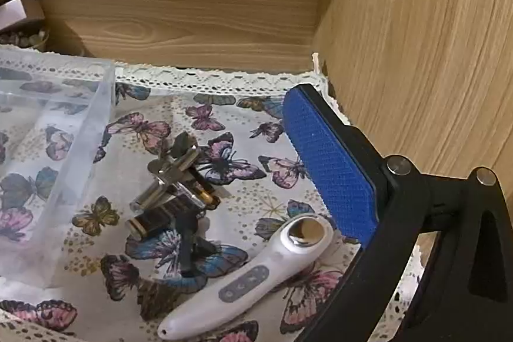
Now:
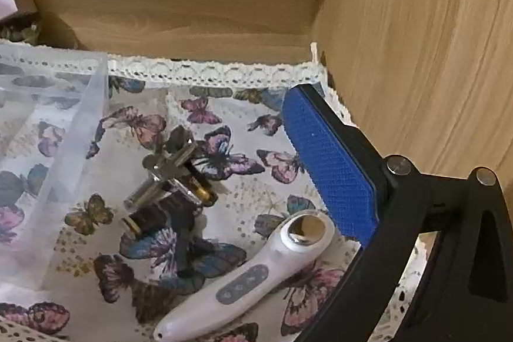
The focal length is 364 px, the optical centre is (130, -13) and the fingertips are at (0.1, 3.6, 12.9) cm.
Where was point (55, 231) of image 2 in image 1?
[62, 232]
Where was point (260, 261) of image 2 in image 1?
[260, 262]
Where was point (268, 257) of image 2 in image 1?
[269, 258]
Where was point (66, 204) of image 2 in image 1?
[73, 206]
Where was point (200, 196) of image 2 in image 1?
[204, 199]
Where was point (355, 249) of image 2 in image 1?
[353, 251]
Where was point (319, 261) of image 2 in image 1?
[318, 263]
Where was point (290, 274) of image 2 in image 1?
[290, 274]
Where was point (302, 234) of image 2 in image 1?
[301, 236]
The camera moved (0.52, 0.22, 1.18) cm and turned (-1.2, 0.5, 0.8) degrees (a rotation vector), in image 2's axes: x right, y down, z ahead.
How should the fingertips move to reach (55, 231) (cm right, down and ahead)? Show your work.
Match in image 1: (62, 232)
Lens distortion: too large to triangulate
Depth by eye ≈ 23.3 cm
Right of the camera ≈ -5.9 cm
Down from the camera ≈ 19.0 cm
From the fingertips = (right, down, depth) − fingertips = (-5.9, 19.0, 23.3) − (0.1, 3.6, 12.9) = (-6.0, 15.4, 10.4) cm
If I closed now, would that point be between the fingertips? no
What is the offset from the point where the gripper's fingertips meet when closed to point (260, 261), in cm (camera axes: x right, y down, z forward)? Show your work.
Match in image 1: (260, 262)
Lens distortion: too large to triangulate
Depth by eye ≈ 18.9 cm
Right of the camera ≈ 9.1 cm
Down from the camera ≈ 19.2 cm
From the fingertips = (right, down, depth) − fingertips = (9.1, 19.2, 18.9) − (0.1, 3.6, 12.9) = (9.0, 15.6, 6.0) cm
If I closed now, would that point be between the fingertips? no
